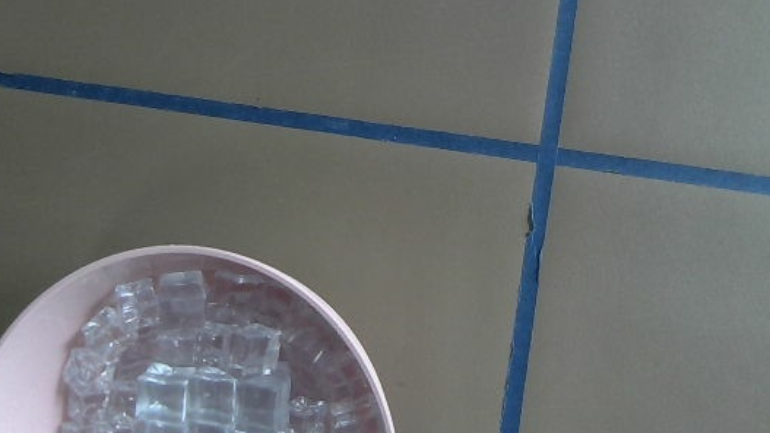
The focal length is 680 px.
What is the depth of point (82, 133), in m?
0.42
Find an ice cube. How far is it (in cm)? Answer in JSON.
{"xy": [260, 394], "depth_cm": 33.6}
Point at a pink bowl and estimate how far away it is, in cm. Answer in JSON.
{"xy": [13, 417], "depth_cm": 33.2}
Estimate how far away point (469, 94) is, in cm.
39.5
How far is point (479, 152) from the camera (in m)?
0.39
